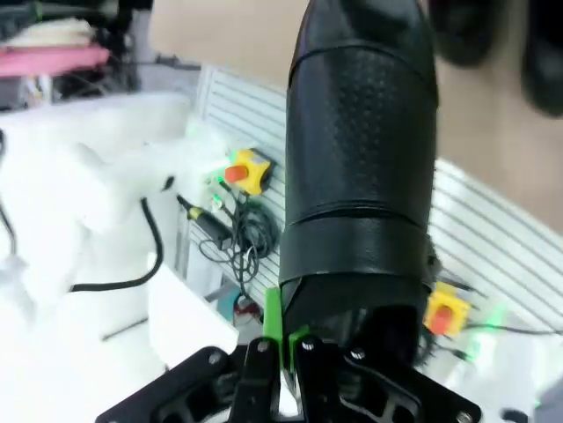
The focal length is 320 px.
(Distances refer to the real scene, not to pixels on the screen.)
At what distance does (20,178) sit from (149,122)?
2.685ft

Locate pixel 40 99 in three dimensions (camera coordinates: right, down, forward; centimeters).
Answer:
(-210.8, -102.1, 206.4)

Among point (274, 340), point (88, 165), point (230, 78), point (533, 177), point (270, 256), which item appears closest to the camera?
point (274, 340)

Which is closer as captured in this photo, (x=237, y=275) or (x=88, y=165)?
(x=88, y=165)

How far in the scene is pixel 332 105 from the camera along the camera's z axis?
0.396 ft

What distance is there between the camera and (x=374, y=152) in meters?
0.115

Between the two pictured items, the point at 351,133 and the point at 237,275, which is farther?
the point at 237,275

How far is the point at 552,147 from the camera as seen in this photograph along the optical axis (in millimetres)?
256

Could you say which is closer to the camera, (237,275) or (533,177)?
(533,177)

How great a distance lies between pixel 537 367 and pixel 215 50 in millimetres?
823

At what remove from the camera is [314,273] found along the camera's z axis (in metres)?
0.111

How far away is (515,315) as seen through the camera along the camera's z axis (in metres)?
0.439

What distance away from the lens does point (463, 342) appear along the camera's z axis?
49.3cm

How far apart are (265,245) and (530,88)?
24.99 inches

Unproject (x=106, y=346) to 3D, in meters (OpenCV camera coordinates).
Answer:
(-1.213, 0.898, 1.848)

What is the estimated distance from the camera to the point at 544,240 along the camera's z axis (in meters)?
0.384

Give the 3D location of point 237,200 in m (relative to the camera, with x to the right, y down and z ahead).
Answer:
(-0.107, -0.039, 0.766)

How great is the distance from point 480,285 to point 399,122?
493mm

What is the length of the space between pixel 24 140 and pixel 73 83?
6.012ft

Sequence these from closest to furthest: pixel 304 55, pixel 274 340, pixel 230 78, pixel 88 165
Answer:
pixel 274 340, pixel 304 55, pixel 88 165, pixel 230 78

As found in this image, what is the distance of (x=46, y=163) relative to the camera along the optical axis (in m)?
1.302

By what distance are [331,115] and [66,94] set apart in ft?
11.201

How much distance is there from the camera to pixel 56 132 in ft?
4.241
